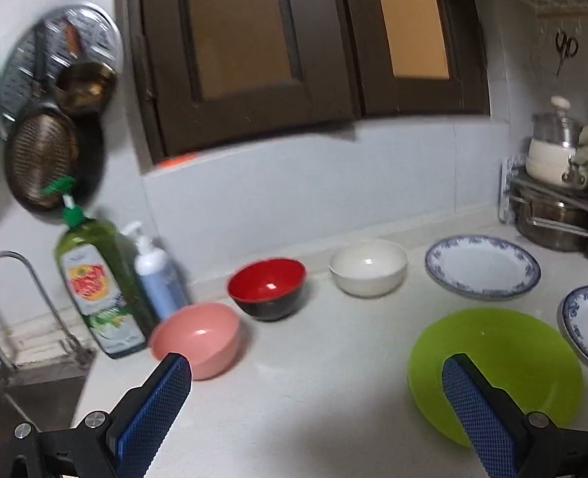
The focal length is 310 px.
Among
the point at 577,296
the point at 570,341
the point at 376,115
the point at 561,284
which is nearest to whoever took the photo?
the point at 570,341

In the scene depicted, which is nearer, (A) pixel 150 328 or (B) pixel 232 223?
(A) pixel 150 328

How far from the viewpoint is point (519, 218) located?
1.780 ft

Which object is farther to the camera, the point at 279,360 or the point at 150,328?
the point at 150,328

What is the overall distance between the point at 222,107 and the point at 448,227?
0.495 metres

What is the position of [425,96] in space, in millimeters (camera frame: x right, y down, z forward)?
(269, -307, 549)

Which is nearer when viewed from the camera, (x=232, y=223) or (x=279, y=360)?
(x=279, y=360)

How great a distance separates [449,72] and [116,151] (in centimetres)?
68.9

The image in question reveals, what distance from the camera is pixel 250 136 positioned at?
19.10 inches

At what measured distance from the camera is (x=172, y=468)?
233 mm

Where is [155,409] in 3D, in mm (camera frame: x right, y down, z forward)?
(-45, 52, 78)

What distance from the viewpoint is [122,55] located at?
0.360 m

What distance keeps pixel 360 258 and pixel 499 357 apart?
0.937 ft

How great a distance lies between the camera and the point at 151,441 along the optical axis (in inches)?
2.82

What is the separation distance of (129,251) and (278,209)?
257 millimetres

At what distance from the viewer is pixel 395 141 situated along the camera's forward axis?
0.507 m

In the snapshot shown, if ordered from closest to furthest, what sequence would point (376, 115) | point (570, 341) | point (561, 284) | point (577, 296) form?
point (570, 341)
point (577, 296)
point (561, 284)
point (376, 115)

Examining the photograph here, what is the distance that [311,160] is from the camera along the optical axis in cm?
49.3

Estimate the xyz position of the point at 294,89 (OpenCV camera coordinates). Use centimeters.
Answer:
(-0.3, -23.2, 43.1)

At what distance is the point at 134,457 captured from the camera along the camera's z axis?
0.061m

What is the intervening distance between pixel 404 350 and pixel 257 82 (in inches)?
19.01

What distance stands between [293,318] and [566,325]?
1.330ft

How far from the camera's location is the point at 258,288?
1.583 feet
